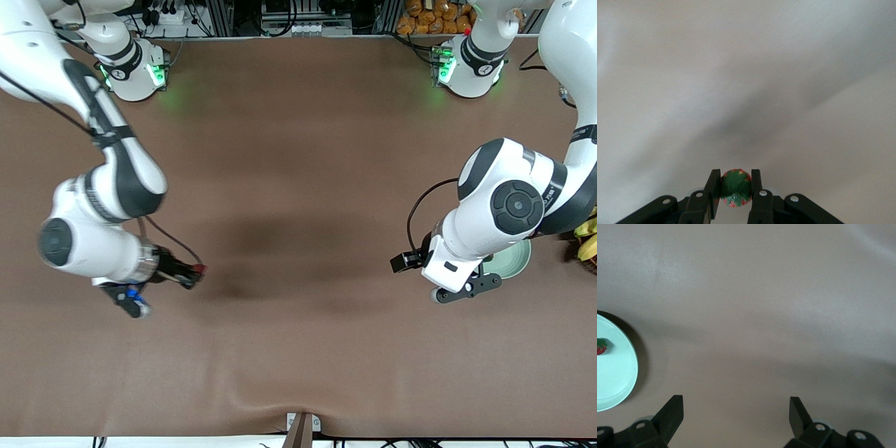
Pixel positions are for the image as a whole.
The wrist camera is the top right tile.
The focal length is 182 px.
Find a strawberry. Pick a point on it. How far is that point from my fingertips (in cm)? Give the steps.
Where the fingertips would meet: at (735, 178), depth ≈ 16.4 cm
Strawberry: at (735, 187), depth ≈ 14.4 cm
Forward = object depth − fingertip depth = 14.4 − 16.4 = -2.0 cm
Right of the fingertips ≈ 0.1 cm
Down from the fingertips ≈ 0.0 cm
Straight-line distance = √(forward² + right² + down²) = √((-2.0)² + 0.1² + 0.0²) = 2.0 cm
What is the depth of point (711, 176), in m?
0.145
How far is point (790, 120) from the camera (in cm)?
28.5
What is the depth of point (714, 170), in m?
0.155
